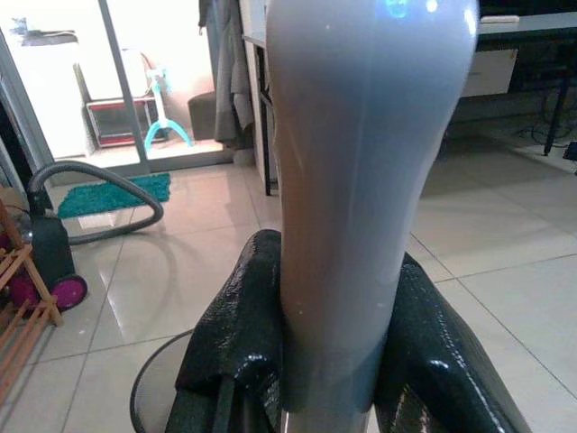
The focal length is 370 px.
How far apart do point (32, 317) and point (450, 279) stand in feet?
3.678

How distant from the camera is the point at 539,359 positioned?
32.78 inches

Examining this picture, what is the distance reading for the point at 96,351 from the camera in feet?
2.960

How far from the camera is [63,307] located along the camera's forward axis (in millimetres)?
1002

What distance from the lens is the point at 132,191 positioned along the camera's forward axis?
1150 millimetres

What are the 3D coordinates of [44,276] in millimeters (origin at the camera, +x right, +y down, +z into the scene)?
(-651, 163, 958)

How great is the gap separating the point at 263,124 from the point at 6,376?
107.5 cm

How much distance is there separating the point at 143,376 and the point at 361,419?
1.932ft

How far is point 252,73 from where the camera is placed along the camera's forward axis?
1.451 meters

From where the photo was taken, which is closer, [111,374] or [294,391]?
[294,391]

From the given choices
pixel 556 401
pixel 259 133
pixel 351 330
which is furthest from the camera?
pixel 259 133

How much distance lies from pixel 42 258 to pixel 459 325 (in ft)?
3.658

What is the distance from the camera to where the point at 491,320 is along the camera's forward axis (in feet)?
3.034

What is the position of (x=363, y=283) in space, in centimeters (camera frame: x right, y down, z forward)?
(1.1, 1.0, 5.5)

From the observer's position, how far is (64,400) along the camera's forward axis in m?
0.801

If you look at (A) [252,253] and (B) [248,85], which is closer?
(A) [252,253]

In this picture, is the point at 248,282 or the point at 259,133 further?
the point at 259,133

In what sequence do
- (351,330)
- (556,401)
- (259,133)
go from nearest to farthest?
1. (351,330)
2. (556,401)
3. (259,133)

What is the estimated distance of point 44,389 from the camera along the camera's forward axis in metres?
0.824

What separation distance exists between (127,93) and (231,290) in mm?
1782

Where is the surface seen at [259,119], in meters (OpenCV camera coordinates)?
(-0.131, -0.372, 1.444)

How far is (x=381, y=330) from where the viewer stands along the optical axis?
0.062m

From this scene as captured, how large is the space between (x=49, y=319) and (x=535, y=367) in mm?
1214
